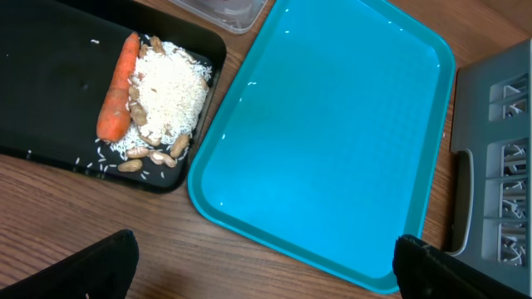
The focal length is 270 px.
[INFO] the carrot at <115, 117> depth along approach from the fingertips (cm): 17.8
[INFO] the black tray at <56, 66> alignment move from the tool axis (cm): left by 22.2, then up by 2.8
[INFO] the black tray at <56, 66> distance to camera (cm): 28.2
